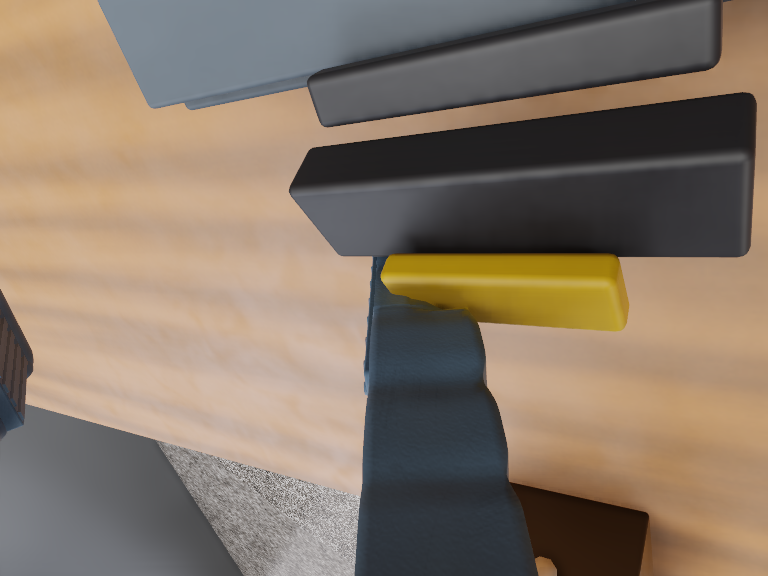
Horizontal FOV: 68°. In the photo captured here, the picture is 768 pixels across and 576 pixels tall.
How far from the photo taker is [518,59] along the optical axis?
0.102 metres

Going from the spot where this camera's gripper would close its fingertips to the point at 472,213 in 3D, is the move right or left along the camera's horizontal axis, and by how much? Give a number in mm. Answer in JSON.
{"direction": "right", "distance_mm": 19}

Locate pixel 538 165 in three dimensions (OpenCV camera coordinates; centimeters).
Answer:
(2.7, -2.1, 9.9)

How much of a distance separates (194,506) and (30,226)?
2.795 m

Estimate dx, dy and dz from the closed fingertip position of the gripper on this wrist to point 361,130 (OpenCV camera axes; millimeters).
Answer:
(-8, -50, 35)

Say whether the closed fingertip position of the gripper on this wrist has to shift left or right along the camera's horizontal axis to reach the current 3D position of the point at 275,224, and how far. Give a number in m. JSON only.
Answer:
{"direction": "left", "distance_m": 0.053}

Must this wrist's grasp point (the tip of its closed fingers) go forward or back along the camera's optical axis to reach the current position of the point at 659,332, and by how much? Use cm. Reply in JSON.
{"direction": "forward", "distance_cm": 2.2}

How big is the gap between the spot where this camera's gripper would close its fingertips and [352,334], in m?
0.116

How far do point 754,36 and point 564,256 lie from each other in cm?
10.1

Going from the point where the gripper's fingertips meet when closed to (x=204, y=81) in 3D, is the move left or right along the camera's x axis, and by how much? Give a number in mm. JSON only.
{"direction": "left", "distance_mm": 48}

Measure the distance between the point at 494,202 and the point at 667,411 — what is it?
172 millimetres

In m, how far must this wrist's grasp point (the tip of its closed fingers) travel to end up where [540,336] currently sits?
0.091

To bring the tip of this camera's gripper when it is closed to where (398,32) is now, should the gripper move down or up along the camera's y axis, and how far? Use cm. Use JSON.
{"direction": "up", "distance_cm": 4.2}

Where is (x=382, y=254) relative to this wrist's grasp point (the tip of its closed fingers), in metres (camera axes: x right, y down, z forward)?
(0.001, 0.005, -0.055)

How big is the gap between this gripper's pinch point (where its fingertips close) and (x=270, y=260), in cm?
12.2

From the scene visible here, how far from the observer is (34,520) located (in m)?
2.204

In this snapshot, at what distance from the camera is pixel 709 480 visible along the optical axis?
0.244 metres

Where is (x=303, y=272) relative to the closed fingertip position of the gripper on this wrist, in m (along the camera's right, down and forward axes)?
(-0.040, 0.005, 0.099)

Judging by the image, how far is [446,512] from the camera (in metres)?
0.074

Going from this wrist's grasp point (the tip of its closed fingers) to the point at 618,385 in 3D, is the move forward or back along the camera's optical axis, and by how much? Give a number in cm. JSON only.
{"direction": "forward", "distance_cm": 4.5}
